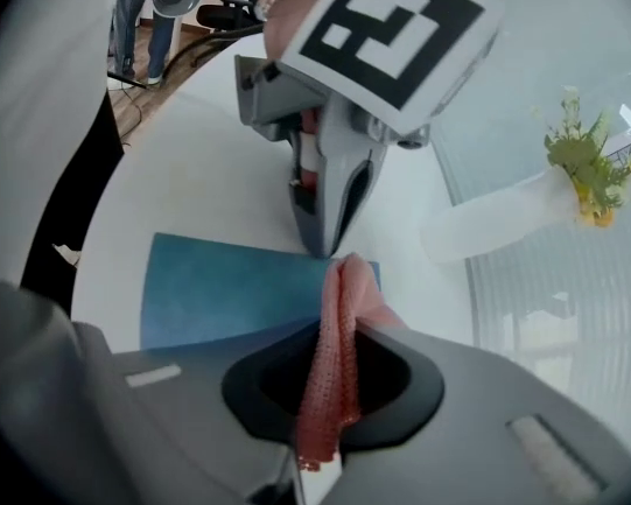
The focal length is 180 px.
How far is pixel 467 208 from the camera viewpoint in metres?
0.218

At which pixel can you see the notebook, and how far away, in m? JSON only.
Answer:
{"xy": [222, 293], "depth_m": 0.131}

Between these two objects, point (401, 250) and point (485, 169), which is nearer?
point (401, 250)

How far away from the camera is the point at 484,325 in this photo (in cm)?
31.0

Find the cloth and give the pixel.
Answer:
(335, 345)

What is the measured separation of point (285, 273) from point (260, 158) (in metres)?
0.128

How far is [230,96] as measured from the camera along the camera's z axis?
0.176 m

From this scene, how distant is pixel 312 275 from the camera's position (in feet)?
0.552

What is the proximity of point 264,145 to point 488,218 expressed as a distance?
0.331 metres

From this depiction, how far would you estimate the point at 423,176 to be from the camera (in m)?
0.366

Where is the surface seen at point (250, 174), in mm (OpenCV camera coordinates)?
(-69, -79, 168)

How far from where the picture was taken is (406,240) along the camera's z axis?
264 millimetres

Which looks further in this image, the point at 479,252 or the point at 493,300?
the point at 493,300

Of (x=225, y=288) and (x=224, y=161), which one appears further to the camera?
(x=224, y=161)

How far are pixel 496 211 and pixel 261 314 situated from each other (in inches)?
12.88

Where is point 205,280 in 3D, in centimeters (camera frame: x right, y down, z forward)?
(-8.4, 2.2, 12.7)

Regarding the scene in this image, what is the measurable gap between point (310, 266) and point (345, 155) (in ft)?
0.358

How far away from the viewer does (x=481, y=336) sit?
311mm

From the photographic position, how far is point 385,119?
4.4 centimetres
